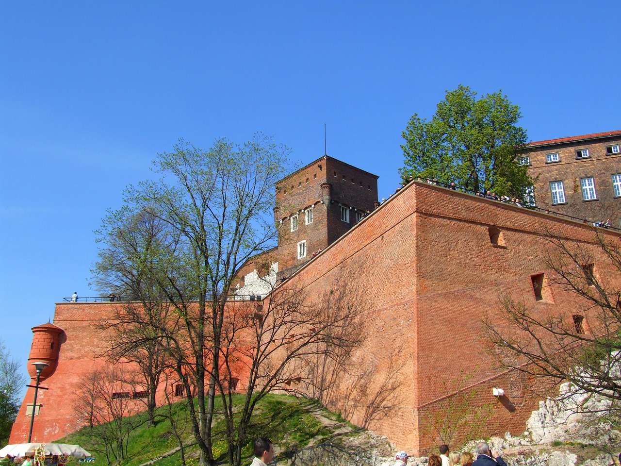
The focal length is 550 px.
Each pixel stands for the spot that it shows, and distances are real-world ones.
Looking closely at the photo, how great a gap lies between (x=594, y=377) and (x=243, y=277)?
3402 cm

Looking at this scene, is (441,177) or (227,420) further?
(441,177)

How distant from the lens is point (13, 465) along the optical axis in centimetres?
2134

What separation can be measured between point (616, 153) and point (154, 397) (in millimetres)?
30428

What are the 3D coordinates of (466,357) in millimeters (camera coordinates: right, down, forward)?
(4531, 3589, 16031)

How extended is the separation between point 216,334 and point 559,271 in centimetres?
1097

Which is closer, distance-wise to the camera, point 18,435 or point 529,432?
point 529,432

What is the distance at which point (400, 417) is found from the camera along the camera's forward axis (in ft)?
50.9

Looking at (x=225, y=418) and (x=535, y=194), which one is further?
(x=535, y=194)

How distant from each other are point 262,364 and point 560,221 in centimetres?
1565

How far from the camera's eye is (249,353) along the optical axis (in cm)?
2916

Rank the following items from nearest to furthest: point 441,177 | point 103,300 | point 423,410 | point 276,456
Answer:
1. point 423,410
2. point 276,456
3. point 441,177
4. point 103,300

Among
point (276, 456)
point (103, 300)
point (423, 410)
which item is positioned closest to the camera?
point (423, 410)

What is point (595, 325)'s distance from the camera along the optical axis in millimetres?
18953

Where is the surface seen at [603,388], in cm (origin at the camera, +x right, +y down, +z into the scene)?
(620, 329, 1172)

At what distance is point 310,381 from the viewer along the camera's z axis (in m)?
23.0

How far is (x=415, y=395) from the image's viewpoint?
1507 cm

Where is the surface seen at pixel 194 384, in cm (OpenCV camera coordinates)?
(-417, 545, 1997)

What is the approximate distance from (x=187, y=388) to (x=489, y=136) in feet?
62.3

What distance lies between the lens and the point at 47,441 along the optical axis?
92.4 ft

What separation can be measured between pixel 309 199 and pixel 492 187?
15.1 metres

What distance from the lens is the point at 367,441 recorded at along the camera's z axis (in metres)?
16.3

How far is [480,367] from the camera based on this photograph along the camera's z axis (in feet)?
52.6
